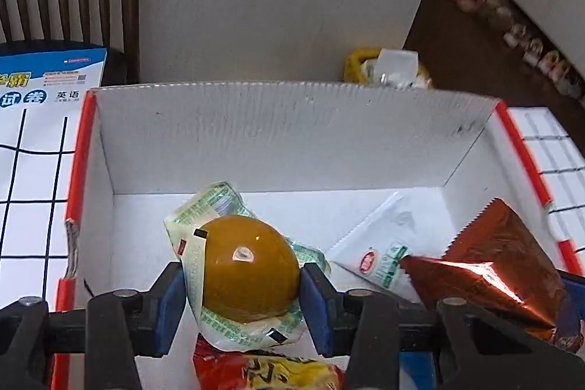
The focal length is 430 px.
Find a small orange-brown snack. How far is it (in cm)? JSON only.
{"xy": [251, 267], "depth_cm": 13.3}
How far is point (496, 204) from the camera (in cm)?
17.7
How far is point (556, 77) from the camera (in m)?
1.748
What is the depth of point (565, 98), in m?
1.733
